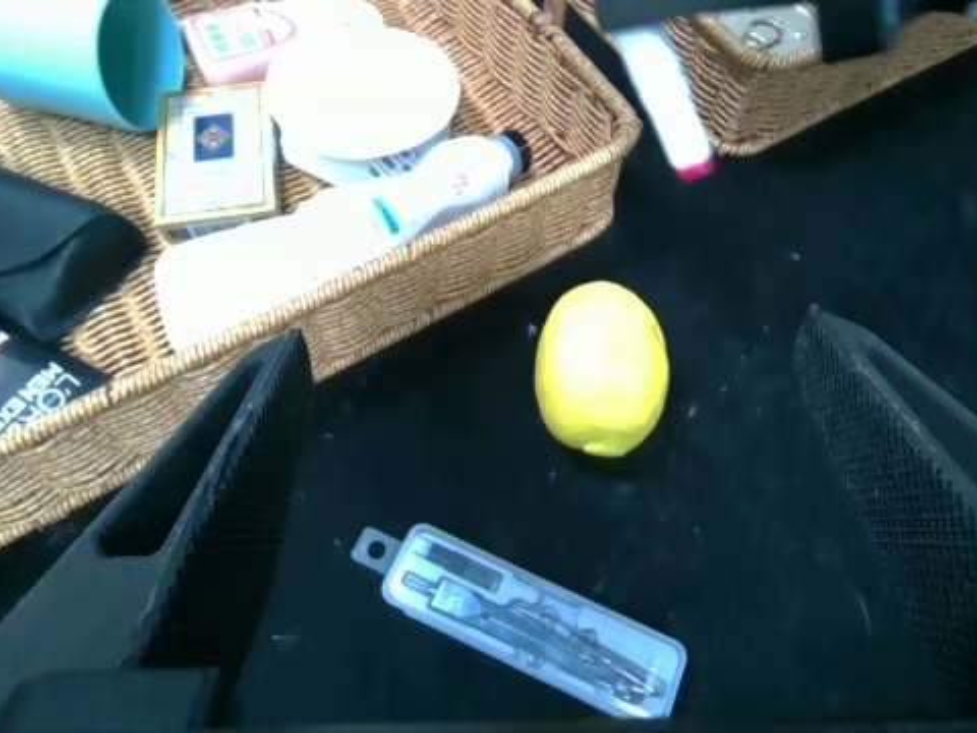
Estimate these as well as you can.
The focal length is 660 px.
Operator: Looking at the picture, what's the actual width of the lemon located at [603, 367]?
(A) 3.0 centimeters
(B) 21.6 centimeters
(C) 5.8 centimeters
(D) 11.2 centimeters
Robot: (C) 5.8 centimeters
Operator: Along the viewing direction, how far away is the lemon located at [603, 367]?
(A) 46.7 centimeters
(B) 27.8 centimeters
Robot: (B) 27.8 centimeters
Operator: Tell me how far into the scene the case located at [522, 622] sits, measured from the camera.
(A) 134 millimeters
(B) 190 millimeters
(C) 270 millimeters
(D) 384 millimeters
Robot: (C) 270 millimeters
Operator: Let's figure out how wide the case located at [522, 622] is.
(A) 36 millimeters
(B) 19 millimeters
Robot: (A) 36 millimeters
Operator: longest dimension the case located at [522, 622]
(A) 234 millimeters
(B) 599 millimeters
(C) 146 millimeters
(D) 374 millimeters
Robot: (C) 146 millimeters
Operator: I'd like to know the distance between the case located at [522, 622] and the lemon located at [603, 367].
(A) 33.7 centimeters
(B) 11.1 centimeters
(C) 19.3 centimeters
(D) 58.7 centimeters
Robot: (B) 11.1 centimeters
